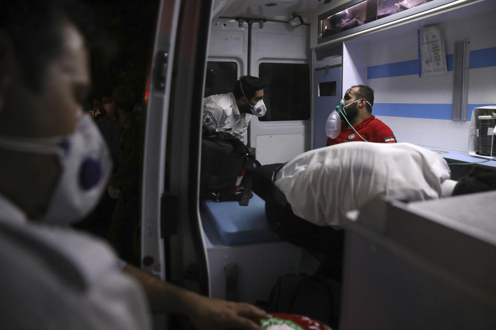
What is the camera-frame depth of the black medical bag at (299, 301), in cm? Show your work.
Edge pixels: (272, 289), (339, 308)
Real size parallel to the image plane ≈ 33.6 cm
Size in pixels = sqrt((339 - 272)^2 + (308 - 289)^2) = 70 px
Focal length ≈ 350 px
Depth = focal length * real size / size in pixels = 350 * 33.6 / 70 = 168.0 cm
